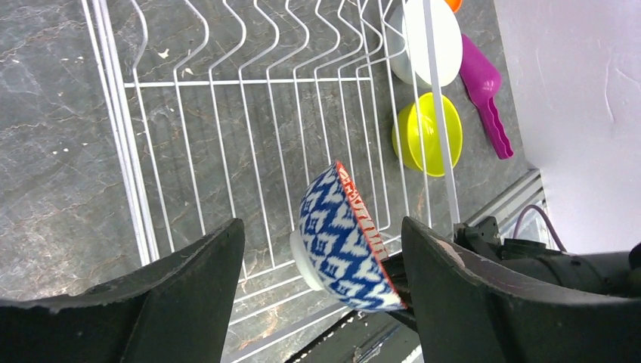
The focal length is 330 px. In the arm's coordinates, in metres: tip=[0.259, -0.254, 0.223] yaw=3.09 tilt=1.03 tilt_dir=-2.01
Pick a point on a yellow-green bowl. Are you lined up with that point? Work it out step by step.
Yellow-green bowl: at (408, 121)
Going straight down, the gripper lands at: (210, 208)
Gap right in the image ≈ 0.230 m
Gap up in the image ≈ 0.104 m
Image right, in the arm's axes = (cos(yaw), sin(yaw)) = (cos(3.09), sin(3.09)) = (-0.999, 0.052)
Image up, in the arm's axes = (-sin(yaw), cos(yaw)) = (-0.052, -0.999)
Move = gap right * image right + gap up * image up = 0.230 * (-0.999, 0.052) + 0.104 * (-0.052, -0.999) = (-0.235, -0.092) m
Target = tip + move = (0.259, -0.254) + (-0.235, -0.092) = (0.024, -0.346) m
Length of the move = sqrt((-0.235)^2 + (-0.092)^2) = 0.252 m
Lined up (within 0.02 m)? 0.252 >= 0.02, so no
